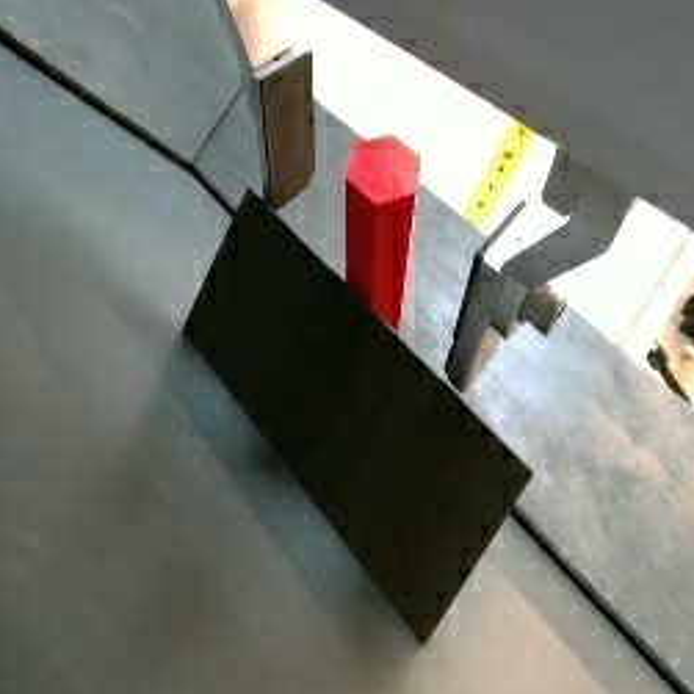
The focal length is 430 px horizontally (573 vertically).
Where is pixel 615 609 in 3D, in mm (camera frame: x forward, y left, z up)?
(300, -187, -137)

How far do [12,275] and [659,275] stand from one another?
1.818 ft

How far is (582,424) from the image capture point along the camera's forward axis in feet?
1.213

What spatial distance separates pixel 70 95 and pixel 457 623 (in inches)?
15.45

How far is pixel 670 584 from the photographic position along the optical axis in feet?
1.026

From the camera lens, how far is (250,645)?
0.082 metres

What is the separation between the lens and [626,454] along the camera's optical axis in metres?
0.360

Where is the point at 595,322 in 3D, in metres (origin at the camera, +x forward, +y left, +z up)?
(0.489, -0.280, 0.021)

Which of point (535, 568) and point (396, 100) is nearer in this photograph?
point (535, 568)

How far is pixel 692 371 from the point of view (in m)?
1.623

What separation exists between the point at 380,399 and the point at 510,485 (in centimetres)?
4.1

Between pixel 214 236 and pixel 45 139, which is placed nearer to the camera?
pixel 45 139

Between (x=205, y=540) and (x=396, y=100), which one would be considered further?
(x=396, y=100)

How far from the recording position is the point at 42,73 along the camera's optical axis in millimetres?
329

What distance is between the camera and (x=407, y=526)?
127 millimetres

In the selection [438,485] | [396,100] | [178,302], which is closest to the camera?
[438,485]

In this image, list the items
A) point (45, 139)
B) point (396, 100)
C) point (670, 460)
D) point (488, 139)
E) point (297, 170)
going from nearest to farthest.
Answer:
point (297, 170) < point (45, 139) < point (670, 460) < point (488, 139) < point (396, 100)

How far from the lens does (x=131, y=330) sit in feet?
0.452

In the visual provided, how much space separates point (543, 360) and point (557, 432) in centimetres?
5.7

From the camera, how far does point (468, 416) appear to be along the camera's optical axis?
12.2cm

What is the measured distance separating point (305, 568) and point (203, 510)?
29 mm

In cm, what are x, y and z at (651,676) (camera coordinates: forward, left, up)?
(27.0, -19.0, -15.4)

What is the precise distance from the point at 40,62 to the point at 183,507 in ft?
1.158
